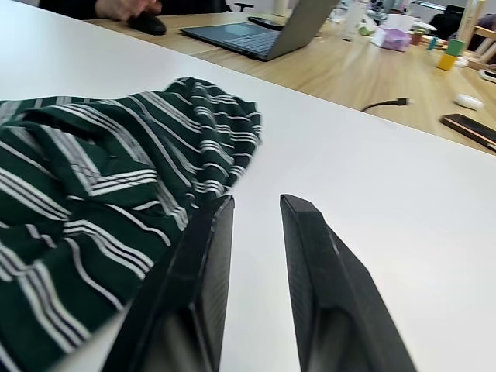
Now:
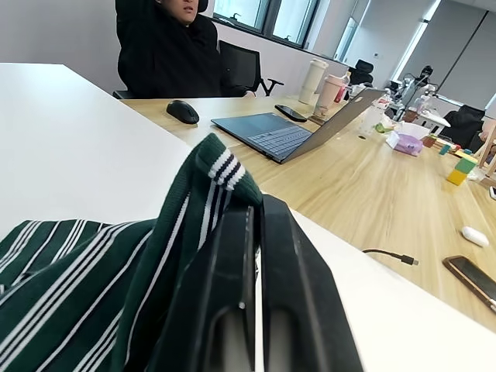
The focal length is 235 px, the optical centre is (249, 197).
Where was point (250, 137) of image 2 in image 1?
[227, 40]
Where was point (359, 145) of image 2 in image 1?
[345, 45]
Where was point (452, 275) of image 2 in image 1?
[450, 128]
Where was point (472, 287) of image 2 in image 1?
[470, 134]
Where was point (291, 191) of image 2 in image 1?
[282, 80]
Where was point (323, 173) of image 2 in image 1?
[311, 66]
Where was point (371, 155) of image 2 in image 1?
[358, 52]
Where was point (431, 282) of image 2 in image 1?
[430, 135]
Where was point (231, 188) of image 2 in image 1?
moved
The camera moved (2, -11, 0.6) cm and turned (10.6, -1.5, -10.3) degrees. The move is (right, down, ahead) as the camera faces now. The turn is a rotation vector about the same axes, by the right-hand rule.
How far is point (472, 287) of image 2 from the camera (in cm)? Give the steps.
Same point in image 1: (470, 134)
Lens distortion: small
Without the rotation = (470, 134) rotated by (-10.6, 1.5, 10.3) degrees = (482, 219)
Disparity in y = 219 - 287 = -68 px
Pixels from centre = 219 - 197 = 22 px
Depth = (focal length * move down - pixels from centre * move ahead) / disparity = (235 * (-11) - 22 * 0.6) / (-68) = (-2585 - 13.2) / (-68) = -2598.2 / (-68) = 38.2 cm
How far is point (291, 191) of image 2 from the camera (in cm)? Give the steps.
Same point in image 1: (282, 80)
Lens distortion: small
Without the rotation = (282, 80) rotated by (-10.6, 1.5, 10.3) degrees = (301, 137)
Disparity in y = 137 - 191 = -54 px
Pixels from centre = 137 - 197 = -60 px
Depth = (focal length * move down - pixels from centre * move ahead) / disparity = (235 * (-11) - (-60) * 0.6) / (-54) = (-2585 - (-36)) / (-54) = -2549 / (-54) = 47.2 cm
